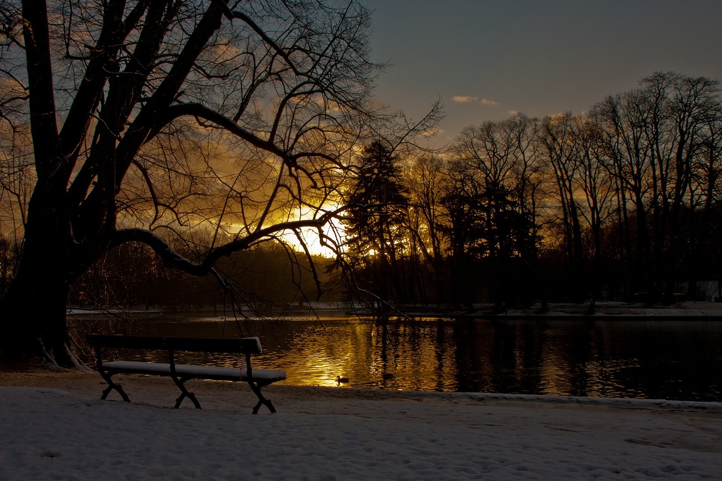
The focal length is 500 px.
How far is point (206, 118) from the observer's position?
1086 centimetres

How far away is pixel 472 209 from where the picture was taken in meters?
34.4

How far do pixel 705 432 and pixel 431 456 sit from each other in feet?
12.8

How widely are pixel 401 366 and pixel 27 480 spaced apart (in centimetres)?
1214

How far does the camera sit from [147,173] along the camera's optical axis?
11.8 metres

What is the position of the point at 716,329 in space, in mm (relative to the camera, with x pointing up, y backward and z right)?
(-4089, -23266, 16422)

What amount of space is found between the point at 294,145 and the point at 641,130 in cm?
3501

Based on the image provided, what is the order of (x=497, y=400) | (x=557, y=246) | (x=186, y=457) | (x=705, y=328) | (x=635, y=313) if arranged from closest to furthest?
(x=186, y=457) < (x=497, y=400) < (x=705, y=328) < (x=635, y=313) < (x=557, y=246)

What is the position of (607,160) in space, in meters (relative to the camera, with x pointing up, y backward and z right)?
(6.16, -39.03, 19.07)

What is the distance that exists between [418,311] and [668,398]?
1259 inches

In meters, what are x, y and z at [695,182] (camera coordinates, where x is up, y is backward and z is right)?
(4.03, -34.97, 23.20)

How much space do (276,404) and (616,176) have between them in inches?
1463

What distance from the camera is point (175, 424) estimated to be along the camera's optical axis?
553 centimetres

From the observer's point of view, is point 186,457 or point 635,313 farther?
point 635,313

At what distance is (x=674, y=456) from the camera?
15.1 feet

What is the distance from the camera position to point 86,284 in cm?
1252

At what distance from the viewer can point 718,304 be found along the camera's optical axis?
31875 mm

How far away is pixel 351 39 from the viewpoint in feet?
31.2

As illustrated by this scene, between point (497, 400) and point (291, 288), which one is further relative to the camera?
point (291, 288)

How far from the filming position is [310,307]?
350 inches

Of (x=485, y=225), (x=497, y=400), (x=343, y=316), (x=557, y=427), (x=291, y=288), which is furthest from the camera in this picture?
(x=291, y=288)

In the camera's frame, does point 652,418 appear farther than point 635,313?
No

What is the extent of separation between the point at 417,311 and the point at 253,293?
32.6 meters
